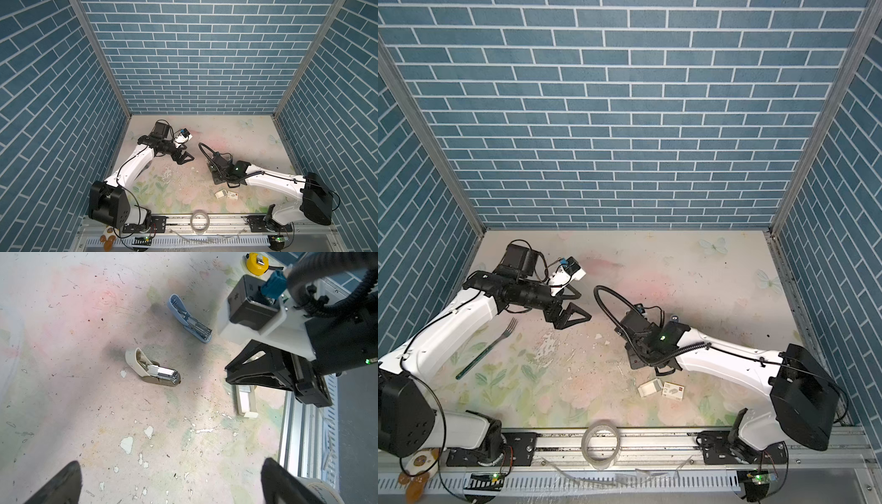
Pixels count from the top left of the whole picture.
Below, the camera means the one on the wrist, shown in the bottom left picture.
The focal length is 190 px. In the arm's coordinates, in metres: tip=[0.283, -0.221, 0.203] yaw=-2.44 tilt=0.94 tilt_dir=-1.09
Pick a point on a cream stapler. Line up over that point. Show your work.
Cream stapler: at (153, 371)
Going straight down, the gripper lands at: (129, 460)
Gap right in the image: about 0.026 m
Gap up in the image: about 0.119 m
Image right, in the arm's axes = (cos(yaw), sin(yaw)) = (cos(-2.44), sin(-2.44)) = (-0.764, -0.645)
Image up, in the arm's axes = (-sin(yaw), cos(yaw)) = (0.645, -0.764)
Move = gap right * image right + gap up * image up = 0.026 * (-0.764, -0.645) + 0.119 * (0.645, -0.764) = (0.057, -0.108) m
Goal = tip + move = (0.283, -0.221) + (0.057, -0.108) = (0.340, -0.329) m
Length of the move = sqrt(0.057^2 + (-0.108)^2) = 0.122 m
Lined up already (within 0.02 m)? 0.122 >= 0.02, so no
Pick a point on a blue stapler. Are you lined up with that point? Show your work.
Blue stapler: at (189, 318)
Going straight down, the gripper lands at: (129, 460)
Gap right in the image: about 0.095 m
Gap up in the image: about 0.229 m
Image right, in the arm's axes = (cos(yaw), sin(yaw)) = (cos(-2.44), sin(-2.44)) = (-0.764, -0.645)
Image up, in the arm's axes = (-sin(yaw), cos(yaw)) = (0.645, -0.764)
Move = gap right * image right + gap up * image up = 0.095 * (-0.764, -0.645) + 0.229 * (0.645, -0.764) = (0.075, -0.236) m
Goal = tip + move = (0.283, -0.221) + (0.075, -0.236) = (0.358, -0.457) m
Length of the move = sqrt(0.075^2 + (-0.236)^2) = 0.248 m
Lined up (within 0.02 m)? 0.248 >= 0.02, so no
